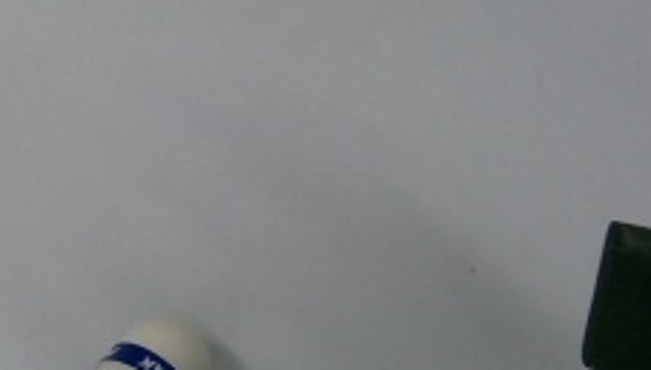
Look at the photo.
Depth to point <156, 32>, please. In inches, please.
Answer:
I'd estimate 9.4 inches.
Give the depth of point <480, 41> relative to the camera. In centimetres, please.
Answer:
Its depth is about 23.9 centimetres.
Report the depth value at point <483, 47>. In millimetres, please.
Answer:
It's about 237 millimetres away.
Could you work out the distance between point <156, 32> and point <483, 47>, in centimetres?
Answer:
Somewhere around 12.3 centimetres.
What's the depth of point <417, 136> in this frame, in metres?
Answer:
I'd estimate 0.214 metres.
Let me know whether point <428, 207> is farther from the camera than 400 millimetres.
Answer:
no
